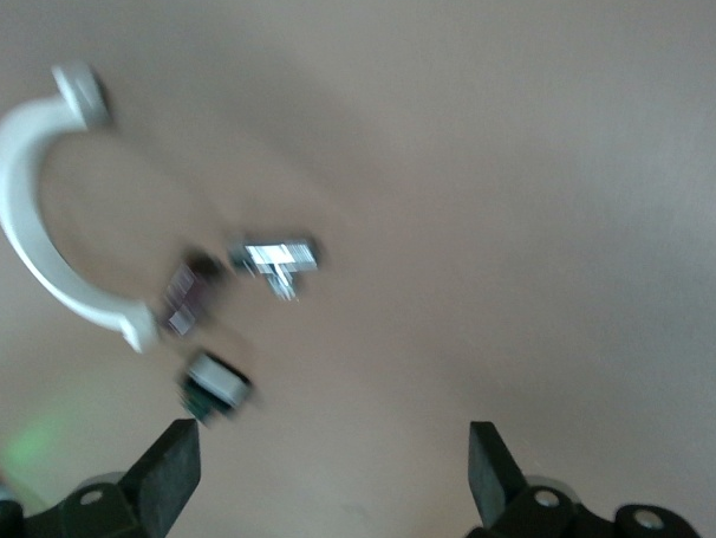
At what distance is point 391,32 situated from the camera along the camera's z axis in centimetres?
25.4

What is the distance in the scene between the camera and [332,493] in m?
0.42

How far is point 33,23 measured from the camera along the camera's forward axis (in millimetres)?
292

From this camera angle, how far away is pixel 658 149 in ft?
0.82

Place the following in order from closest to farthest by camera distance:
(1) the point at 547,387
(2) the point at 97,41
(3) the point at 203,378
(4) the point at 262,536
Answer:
1. (2) the point at 97,41
2. (1) the point at 547,387
3. (3) the point at 203,378
4. (4) the point at 262,536

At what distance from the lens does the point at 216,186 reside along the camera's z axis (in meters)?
0.31

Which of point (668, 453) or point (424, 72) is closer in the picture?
point (424, 72)

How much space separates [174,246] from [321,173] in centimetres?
13.0

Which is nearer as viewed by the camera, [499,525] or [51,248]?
[499,525]

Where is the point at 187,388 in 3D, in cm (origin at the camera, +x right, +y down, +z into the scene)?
(-13.3, 9.3, 35.6)

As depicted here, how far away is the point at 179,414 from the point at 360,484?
0.18m

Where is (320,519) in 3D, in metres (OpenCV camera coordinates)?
(-0.036, 0.242, 0.438)

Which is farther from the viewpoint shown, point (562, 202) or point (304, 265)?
point (304, 265)

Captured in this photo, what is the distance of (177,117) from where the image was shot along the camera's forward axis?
0.30m

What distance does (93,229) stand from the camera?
1.145 feet

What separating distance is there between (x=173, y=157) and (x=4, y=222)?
14.1cm

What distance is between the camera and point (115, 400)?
423mm

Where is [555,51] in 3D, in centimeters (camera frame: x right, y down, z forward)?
(10.6, -11.6, 24.2)

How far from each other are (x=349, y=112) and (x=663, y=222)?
198mm

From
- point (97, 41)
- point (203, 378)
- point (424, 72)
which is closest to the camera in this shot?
point (424, 72)

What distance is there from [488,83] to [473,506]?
0.34 meters

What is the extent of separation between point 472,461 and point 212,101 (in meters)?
0.26

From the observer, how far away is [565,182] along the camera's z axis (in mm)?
268
